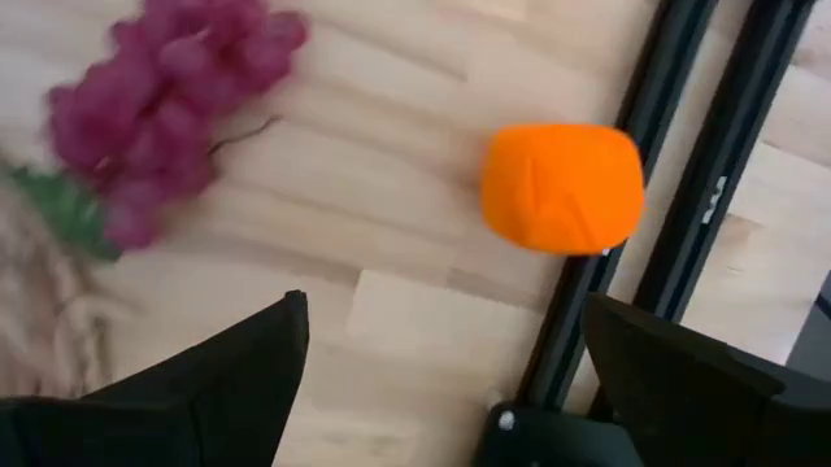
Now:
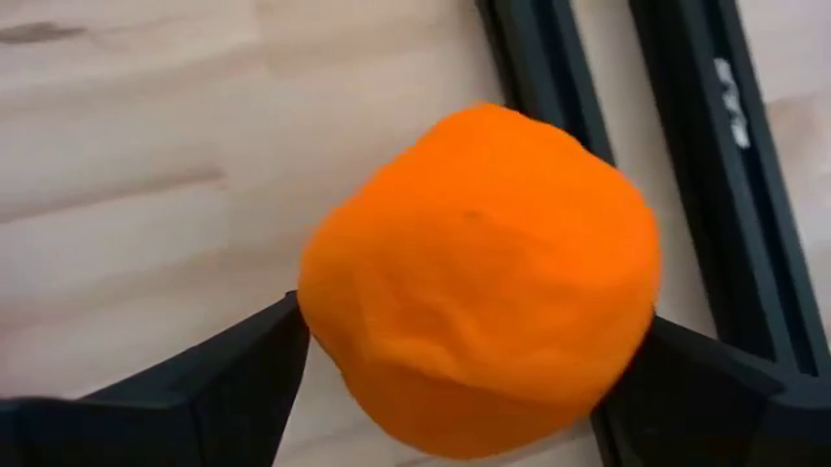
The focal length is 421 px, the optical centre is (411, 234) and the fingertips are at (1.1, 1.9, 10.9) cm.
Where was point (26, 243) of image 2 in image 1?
[361, 58]
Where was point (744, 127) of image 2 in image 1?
[710, 216]
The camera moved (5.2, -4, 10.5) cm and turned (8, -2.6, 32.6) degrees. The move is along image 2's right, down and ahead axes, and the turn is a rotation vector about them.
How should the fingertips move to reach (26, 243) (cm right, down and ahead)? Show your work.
Match in image 1: (361, 58)
Lens distortion: small
Corrected for the turn = (361, 58) rotated by (-8, 2.6, -32.6) degrees = (314, 168)
Shift in x = 314 − 26 = 288 px
Pixels from centre = 314 − 411 = -97 px
Depth = (focal length × move right − pixels from centre × move ahead) ÷ shift = (421 × 5.2 − (-97) × 10.5) ÷ 288 = (2189.2 − (-1018.5)) ÷ 288 = 3207.7 ÷ 288 = 11.1 cm
Right of the camera ≈ -10.3 cm
Down from the camera ≈ 0.2 cm
From the fingertips = (right, down, depth) − fingertips = (-10.3, 0.2, 11.1) − (1.1, 1.9, 10.9) = (-11.4, -1.7, 0.2) cm
Would the fingertips close on that exact spot? no
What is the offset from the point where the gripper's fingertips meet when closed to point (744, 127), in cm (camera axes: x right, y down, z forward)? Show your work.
Match in image 1: (710, 216)
Lens distortion: small
Corrected for the turn = (710, 216) rotated by (-8, 2.6, -32.6) degrees = (689, 107)
Shift in x = 689 − 744 = -55 px
Pixels from centre = 689 − 411 = 278 px
Depth = (focal length × move right − pixels from centre × move ahead) ÷ shift = (421 × 5.2 − 278 × 10.5) ÷ (-55) = (2189.2 − 2919) ÷ (-55) = -729.8 ÷ (-55) = 13.3 cm
Right of the camera ≈ 10.7 cm
Down from the camera ≈ -3.4 cm
From the fingertips = (right, down, depth) − fingertips = (10.7, -3.4, 13.3) − (1.1, 1.9, 10.9) = (9.6, -5.3, 2.4) cm
Would the fingertips close on that exact spot? no
